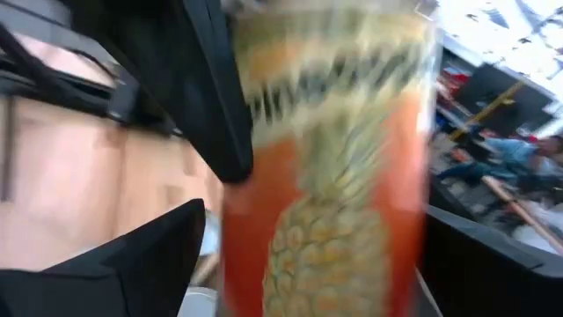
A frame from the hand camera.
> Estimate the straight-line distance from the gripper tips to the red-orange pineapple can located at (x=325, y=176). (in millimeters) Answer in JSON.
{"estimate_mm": 30}
